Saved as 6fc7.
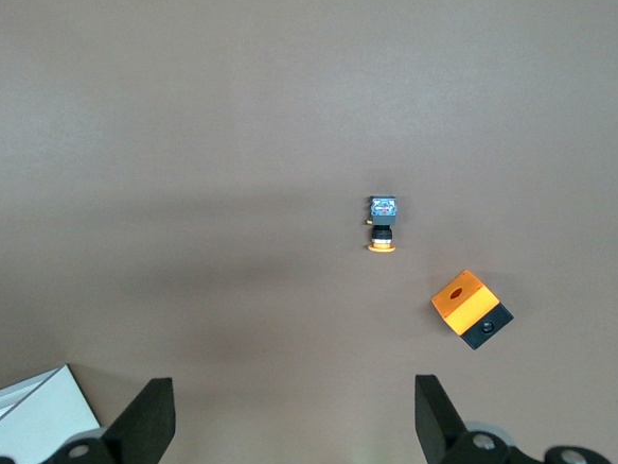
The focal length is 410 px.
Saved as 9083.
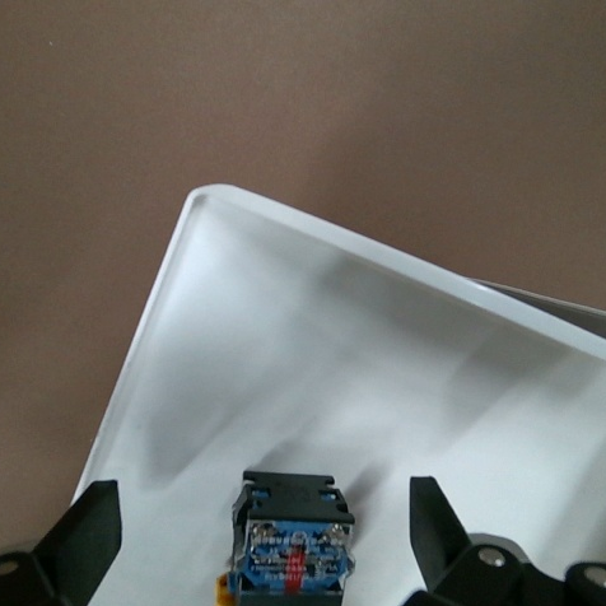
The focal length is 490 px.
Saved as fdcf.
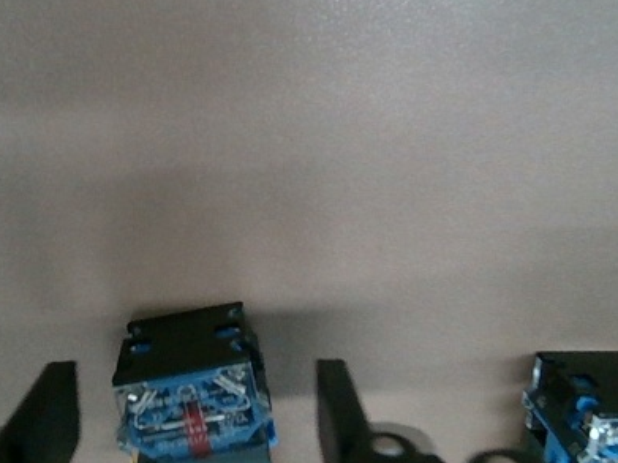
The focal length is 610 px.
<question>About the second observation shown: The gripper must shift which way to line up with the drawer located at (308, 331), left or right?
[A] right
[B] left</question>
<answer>A</answer>
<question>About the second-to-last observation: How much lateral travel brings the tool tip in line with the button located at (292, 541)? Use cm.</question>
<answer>right 0.9cm</answer>
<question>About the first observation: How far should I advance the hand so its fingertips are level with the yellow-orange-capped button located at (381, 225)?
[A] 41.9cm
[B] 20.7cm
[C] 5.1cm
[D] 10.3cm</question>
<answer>A</answer>
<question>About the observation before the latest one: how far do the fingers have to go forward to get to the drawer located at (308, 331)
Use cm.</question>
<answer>1.6cm</answer>
